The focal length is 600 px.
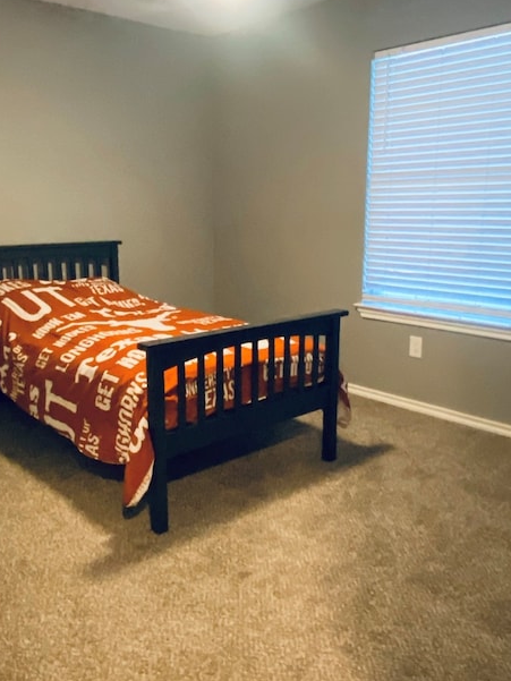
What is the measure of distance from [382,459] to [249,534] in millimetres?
882

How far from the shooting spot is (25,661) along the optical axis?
5.12 feet

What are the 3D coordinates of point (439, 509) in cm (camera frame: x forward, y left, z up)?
(236, -71, -65)

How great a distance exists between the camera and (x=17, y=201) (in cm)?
344

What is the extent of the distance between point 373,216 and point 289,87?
40.7 inches

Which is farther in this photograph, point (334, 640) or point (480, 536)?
point (480, 536)

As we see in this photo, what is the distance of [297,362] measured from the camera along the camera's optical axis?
8.52 ft

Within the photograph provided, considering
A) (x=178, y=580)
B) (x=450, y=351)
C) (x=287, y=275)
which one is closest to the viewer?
(x=178, y=580)

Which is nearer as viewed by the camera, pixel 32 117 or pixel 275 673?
pixel 275 673

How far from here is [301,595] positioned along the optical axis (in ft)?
6.06

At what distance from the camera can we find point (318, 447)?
9.54ft

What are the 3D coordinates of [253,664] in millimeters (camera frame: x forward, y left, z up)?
(1583, 7, -847)

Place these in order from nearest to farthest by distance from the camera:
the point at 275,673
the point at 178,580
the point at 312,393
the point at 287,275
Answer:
1. the point at 275,673
2. the point at 178,580
3. the point at 312,393
4. the point at 287,275

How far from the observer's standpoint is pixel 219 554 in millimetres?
2042

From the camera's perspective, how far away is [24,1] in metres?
3.28

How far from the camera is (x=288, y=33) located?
3.72 metres

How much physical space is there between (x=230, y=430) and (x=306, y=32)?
2.59 meters

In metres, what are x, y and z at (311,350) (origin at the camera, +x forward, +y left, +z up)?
(2.66, -0.24, -0.04)

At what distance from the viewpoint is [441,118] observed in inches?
123

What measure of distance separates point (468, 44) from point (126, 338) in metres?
2.19

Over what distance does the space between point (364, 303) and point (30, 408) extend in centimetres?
200

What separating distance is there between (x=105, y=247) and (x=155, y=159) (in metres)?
0.74
